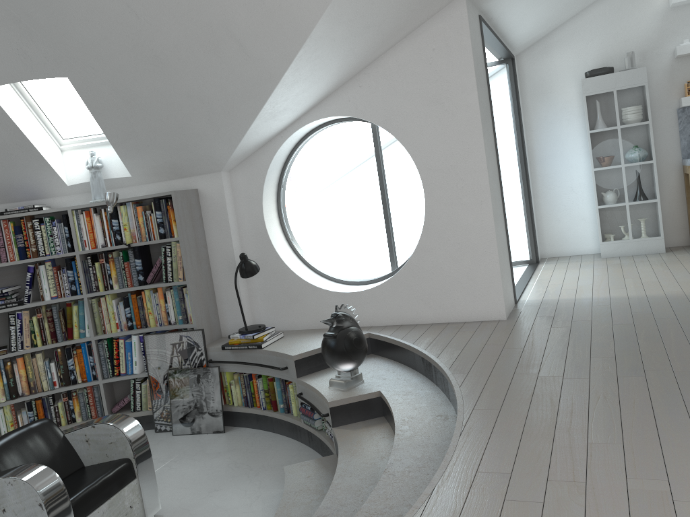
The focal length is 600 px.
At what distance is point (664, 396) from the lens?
8.95 feet

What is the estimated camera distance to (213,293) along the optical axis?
17.7 feet

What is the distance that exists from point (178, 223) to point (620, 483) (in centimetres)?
392

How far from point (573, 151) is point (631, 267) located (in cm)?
174

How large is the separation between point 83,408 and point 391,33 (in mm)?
4088

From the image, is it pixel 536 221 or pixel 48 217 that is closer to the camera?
pixel 48 217

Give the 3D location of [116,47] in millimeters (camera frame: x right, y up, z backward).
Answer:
(-1494, 1266, -3912)

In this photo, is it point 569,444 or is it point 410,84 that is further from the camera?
point 410,84

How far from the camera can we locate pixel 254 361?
4.83 metres

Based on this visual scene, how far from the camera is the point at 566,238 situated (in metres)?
7.17

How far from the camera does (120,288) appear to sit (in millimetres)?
5250

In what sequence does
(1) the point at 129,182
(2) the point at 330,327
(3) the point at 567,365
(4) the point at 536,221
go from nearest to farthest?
(3) the point at 567,365 → (2) the point at 330,327 → (1) the point at 129,182 → (4) the point at 536,221

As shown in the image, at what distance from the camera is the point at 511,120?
2808 centimetres

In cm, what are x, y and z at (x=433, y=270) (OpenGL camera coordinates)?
(70, -24, -472)

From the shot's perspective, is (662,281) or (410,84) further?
(662,281)

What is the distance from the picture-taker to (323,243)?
2564cm

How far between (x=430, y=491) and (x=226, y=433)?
123 inches

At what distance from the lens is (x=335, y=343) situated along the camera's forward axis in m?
3.96

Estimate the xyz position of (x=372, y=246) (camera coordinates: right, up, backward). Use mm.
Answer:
(1157, -260, -25316)

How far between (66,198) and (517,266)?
4.85 meters

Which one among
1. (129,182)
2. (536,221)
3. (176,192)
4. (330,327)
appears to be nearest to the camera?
(330,327)

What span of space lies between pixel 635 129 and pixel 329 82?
2558 cm

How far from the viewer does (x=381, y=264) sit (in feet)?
82.8
